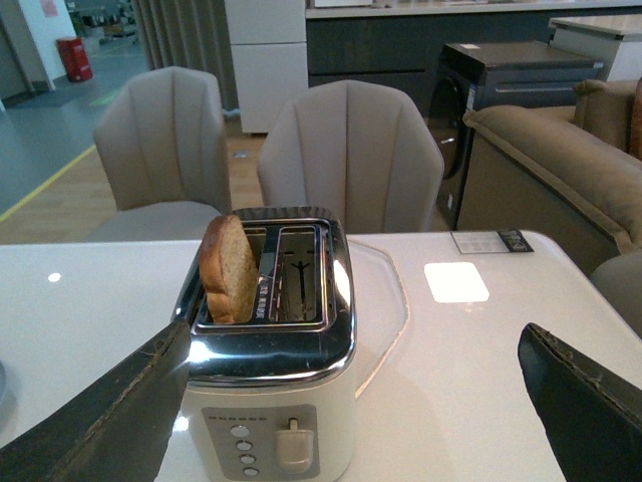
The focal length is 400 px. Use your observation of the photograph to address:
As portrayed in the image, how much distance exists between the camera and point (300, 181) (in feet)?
3.644

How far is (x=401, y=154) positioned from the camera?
3.504ft

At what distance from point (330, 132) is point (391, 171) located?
0.199 m

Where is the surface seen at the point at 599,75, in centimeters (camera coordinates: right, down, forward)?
(121.0, -73.7, 171.8)

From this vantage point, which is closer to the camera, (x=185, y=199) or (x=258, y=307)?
(x=258, y=307)

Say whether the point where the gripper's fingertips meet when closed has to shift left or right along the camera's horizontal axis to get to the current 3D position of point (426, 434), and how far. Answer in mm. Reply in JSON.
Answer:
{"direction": "right", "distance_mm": 108}

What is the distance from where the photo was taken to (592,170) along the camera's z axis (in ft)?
3.549

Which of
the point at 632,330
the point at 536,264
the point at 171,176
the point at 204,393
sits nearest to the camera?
the point at 204,393

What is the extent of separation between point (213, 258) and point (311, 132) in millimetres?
825

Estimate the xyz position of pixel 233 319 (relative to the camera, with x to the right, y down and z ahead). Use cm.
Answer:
(-7.2, 6.1, 32.9)

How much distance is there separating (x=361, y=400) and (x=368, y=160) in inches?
30.20

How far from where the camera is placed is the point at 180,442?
1.383ft

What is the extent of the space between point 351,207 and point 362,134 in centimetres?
21.4

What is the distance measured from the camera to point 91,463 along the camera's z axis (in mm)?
63

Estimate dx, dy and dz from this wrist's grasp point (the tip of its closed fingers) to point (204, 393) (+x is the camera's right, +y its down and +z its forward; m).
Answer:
(-0.088, 0.079, 0.173)

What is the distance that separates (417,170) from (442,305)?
0.536 m

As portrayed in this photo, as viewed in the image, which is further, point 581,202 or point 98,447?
point 581,202

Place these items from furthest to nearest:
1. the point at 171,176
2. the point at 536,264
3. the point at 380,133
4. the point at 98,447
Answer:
the point at 171,176 > the point at 380,133 > the point at 536,264 > the point at 98,447

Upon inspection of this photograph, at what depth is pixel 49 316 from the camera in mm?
599

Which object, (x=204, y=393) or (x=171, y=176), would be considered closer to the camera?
(x=204, y=393)

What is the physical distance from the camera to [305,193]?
1133 millimetres

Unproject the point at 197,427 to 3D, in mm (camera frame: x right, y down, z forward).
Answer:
(-95, 139, 303)

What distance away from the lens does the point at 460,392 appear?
1.562 feet

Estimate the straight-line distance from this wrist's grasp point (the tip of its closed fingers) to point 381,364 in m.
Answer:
0.432

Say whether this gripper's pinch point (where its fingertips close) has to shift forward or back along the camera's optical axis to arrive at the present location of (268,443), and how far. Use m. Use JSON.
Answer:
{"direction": "forward", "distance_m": 0.202}

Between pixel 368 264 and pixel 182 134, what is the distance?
3.251 ft

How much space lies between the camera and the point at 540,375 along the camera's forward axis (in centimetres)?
9.1
